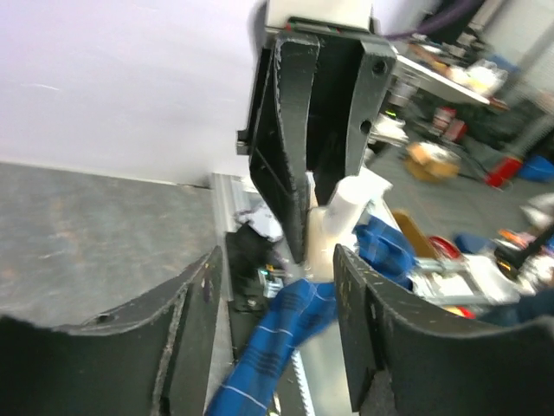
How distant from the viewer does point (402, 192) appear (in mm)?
2974

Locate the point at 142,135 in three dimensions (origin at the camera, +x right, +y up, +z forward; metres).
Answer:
(-0.325, 0.171, 0.785)

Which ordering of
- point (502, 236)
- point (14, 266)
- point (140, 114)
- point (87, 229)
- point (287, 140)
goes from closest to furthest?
1. point (287, 140)
2. point (14, 266)
3. point (87, 229)
4. point (140, 114)
5. point (502, 236)

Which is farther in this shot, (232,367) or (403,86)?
(403,86)

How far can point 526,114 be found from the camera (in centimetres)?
340.6

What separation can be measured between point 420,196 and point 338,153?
10.103 feet

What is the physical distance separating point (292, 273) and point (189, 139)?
1.330ft

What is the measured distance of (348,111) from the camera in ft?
0.64

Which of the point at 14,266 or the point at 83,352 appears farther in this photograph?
the point at 14,266

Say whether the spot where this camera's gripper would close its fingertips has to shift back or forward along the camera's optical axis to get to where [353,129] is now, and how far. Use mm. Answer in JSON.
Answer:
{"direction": "forward", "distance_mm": 48}

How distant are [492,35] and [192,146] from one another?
448.7cm

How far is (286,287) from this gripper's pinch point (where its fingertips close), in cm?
55.6

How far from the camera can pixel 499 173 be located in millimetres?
3855

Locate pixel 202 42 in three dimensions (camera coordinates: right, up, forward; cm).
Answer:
(-15.9, 33.3, 67.1)

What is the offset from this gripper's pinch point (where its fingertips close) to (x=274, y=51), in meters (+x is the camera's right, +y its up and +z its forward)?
(-0.002, 0.098, 0.022)

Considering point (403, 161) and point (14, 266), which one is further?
point (403, 161)

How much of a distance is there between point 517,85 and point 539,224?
162.9cm

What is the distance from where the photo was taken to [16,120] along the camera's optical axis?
69.5cm

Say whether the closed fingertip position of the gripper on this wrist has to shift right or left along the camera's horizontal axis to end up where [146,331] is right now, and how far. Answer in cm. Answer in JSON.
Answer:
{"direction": "left", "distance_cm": 2.5}

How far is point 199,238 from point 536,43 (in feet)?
14.82

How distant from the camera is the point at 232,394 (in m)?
0.51

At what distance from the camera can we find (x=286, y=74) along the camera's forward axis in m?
0.18

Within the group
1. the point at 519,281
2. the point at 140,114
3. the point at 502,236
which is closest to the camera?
the point at 140,114

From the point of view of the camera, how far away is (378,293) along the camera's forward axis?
0.09m

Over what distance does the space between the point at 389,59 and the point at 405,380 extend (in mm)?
167

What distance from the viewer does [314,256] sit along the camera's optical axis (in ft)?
0.60

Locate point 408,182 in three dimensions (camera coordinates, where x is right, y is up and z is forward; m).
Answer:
(1.172, 0.249, 3.146)
